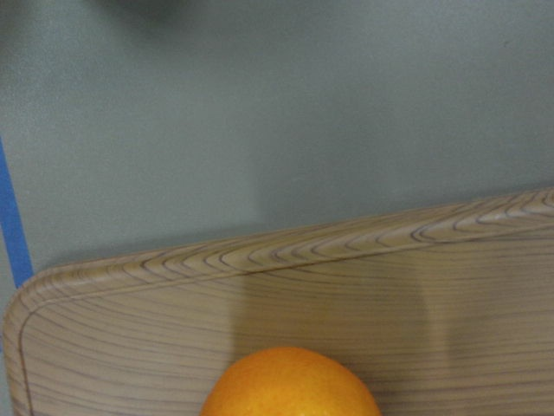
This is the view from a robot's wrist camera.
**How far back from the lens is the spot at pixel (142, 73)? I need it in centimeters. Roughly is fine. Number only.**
18

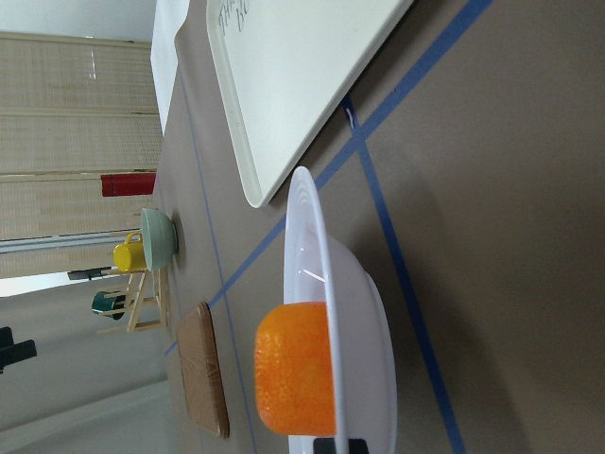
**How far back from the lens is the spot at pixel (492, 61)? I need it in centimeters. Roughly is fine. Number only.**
19

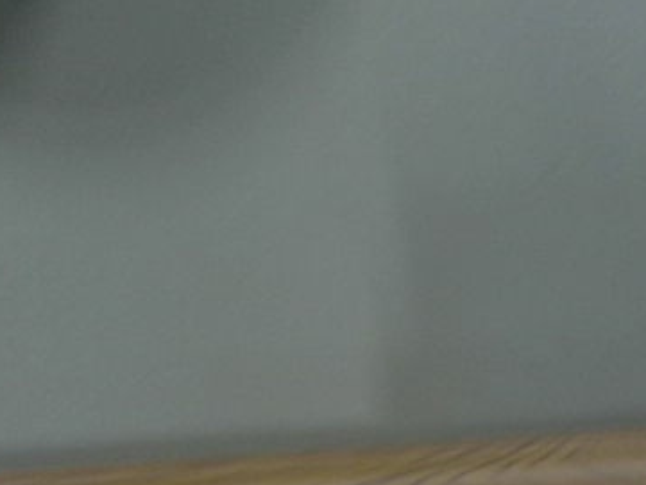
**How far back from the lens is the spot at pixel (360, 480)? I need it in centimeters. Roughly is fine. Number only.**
20

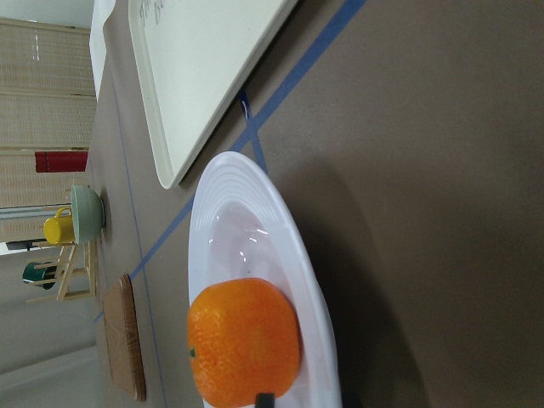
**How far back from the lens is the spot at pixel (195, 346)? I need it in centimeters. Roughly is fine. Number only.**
19

